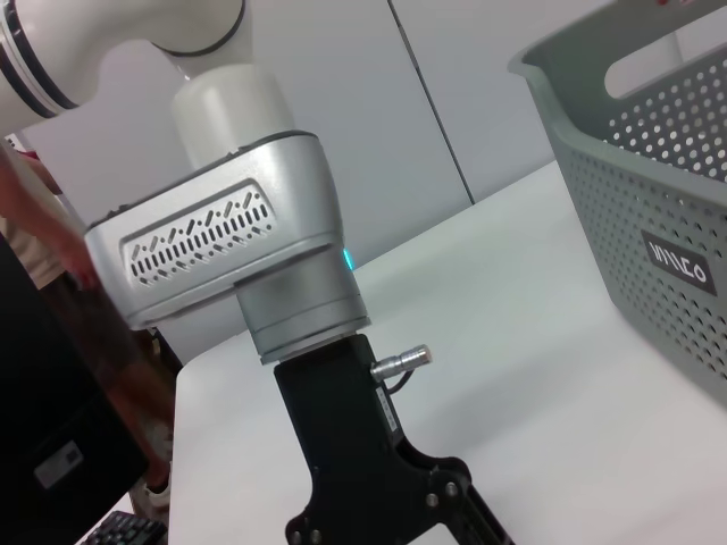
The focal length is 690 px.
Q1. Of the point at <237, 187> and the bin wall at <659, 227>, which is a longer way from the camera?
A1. Looks like the bin wall at <659, 227>.

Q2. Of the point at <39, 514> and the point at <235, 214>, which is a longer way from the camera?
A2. Looks like the point at <39, 514>.

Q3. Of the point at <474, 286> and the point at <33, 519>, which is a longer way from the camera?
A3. Looks like the point at <33, 519>.

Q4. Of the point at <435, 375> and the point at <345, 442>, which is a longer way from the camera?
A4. Looks like the point at <435, 375>.

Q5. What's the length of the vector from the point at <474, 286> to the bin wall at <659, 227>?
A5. Roughly 11.5 inches.

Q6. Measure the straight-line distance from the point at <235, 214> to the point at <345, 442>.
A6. Best guess: 4.3 inches.

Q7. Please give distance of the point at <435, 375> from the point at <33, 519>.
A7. It comes to 19.1 inches.

